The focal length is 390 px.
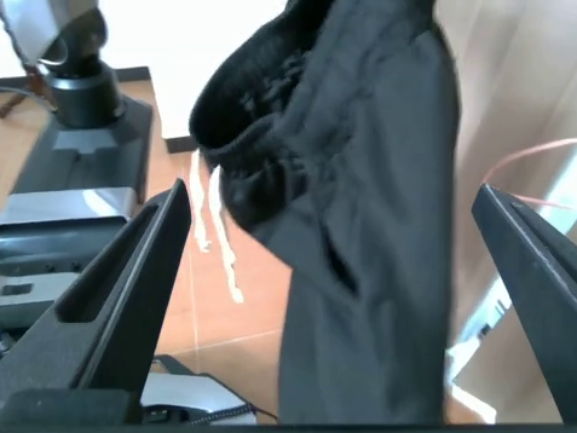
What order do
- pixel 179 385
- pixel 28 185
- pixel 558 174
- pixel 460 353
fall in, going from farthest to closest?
pixel 460 353 → pixel 179 385 → pixel 558 174 → pixel 28 185

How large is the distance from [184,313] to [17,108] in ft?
5.828

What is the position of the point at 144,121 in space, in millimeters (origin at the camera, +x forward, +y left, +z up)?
(580, 211, 140)

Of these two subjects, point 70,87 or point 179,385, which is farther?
point 179,385

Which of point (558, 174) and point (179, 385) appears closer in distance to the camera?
point (558, 174)

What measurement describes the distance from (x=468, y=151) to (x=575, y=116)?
0.261m

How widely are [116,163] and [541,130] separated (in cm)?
82.3

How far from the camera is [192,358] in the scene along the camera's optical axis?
126.9cm

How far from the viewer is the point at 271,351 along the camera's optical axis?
1.281 metres

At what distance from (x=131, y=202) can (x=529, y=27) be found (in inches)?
30.62

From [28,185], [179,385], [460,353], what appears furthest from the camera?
[460,353]

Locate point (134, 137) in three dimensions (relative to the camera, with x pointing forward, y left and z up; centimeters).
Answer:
(55.1, 21.4, 11.1)

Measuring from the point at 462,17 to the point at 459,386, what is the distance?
1057 mm

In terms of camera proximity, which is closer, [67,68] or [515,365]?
[67,68]

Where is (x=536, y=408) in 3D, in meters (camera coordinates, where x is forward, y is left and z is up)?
(0.872, -0.577, -0.447)

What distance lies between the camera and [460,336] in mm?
1183

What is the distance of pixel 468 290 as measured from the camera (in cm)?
112.7

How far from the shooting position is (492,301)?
1.039 metres

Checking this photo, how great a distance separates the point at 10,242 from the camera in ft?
1.421

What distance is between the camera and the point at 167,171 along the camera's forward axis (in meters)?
1.988

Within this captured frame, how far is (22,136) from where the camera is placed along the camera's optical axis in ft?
7.232

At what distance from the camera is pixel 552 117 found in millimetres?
774

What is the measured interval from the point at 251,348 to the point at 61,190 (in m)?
0.954
